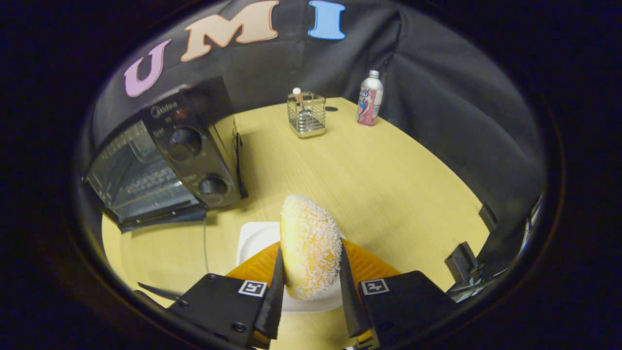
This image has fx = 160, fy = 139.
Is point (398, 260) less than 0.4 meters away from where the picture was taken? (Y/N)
Y

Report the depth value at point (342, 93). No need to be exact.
about 63 centimeters

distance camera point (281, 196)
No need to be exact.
about 24 centimeters

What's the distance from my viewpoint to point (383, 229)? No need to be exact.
about 21 centimeters

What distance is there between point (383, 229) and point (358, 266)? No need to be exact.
about 14 centimeters

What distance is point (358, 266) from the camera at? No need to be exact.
about 9 centimeters

